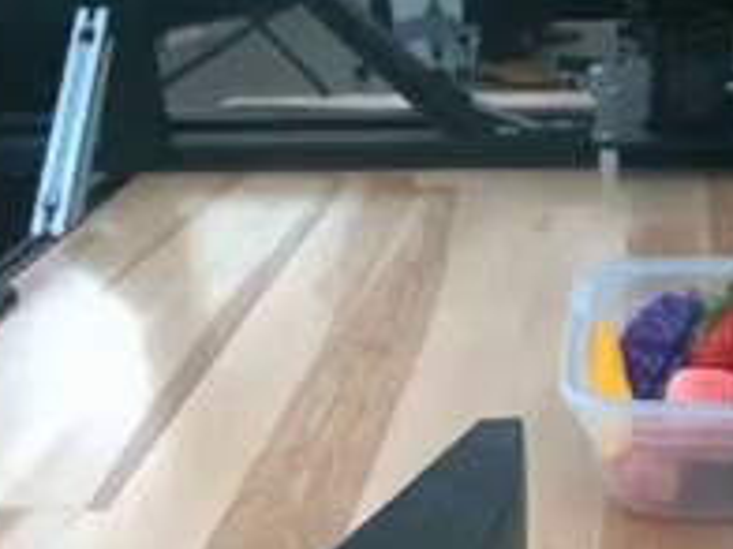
Relative to the camera, point (80, 296) sits at a depth of 25.2 inches.
The depth of point (31, 80) minus the depth of point (675, 35) comes out to 8.0 inches.
Of point (409, 199) and point (704, 524), the camera is farther from point (409, 199).
Point (345, 289) and point (637, 39) sit about 11.6 inches from each other.
Of the pair point (637, 39) and point (345, 289), the one farther out is point (637, 39).
Point (409, 199) and point (80, 296) are 7.9 inches apart.
Measured point to point, point (704, 524) and point (31, 80) are 26.2 inches apart.
